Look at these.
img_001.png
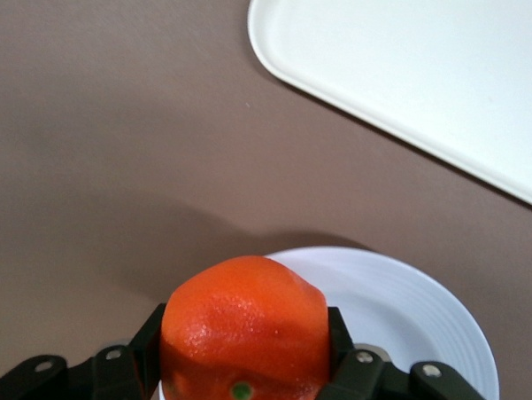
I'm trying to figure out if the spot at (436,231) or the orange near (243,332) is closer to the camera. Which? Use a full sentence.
Of the spot at (436,231) and the orange near (243,332), the one in front from the camera's view is the orange near (243,332).
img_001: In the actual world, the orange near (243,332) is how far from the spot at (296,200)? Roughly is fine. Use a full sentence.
The distance from the orange near (243,332) to the spot at (296,200) is 0.12 m.
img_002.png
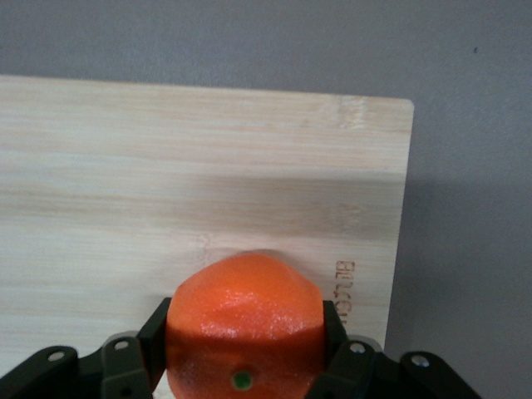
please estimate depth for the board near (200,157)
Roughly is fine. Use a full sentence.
The distance between the lens and the board near (200,157) is 0.16 m.
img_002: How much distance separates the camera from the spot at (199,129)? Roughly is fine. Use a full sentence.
The range from the camera to the spot at (199,129) is 0.16 m.
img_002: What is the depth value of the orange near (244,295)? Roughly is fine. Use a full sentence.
Along the camera's viewing axis, the orange near (244,295) is 0.13 m out.
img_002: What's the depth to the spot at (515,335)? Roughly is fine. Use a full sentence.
The picture puts the spot at (515,335) at a depth of 0.19 m.
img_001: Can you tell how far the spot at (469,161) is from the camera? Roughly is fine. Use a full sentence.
Measured from the camera, the spot at (469,161) is 0.21 m away.
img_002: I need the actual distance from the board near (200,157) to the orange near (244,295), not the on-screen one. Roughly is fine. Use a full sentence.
As the crow flies, the board near (200,157) to the orange near (244,295) is 0.07 m.
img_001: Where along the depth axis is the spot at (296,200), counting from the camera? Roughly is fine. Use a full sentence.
From where the picture was taken, the spot at (296,200) is about 0.23 m away.
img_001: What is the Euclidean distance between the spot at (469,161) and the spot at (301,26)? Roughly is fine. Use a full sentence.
The spot at (469,161) and the spot at (301,26) sit about 0.13 m from each other.
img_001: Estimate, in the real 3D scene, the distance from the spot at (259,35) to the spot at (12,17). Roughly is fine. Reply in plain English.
Straight-line distance, the spot at (259,35) to the spot at (12,17): 0.16 m.
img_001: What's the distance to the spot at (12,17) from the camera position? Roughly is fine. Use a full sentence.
The depth of the spot at (12,17) is 0.22 m.
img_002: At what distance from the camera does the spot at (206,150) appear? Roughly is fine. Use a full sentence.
The spot at (206,150) is at a depth of 0.16 m.
